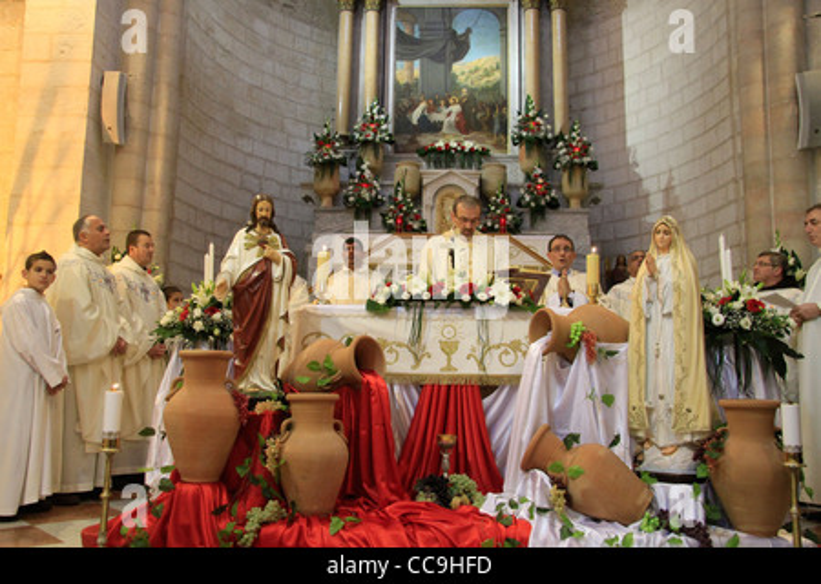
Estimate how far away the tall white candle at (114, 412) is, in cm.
361.3
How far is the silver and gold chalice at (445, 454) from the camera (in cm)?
471.1
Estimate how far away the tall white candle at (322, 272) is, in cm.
635.5
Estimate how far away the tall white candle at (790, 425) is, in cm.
360.7
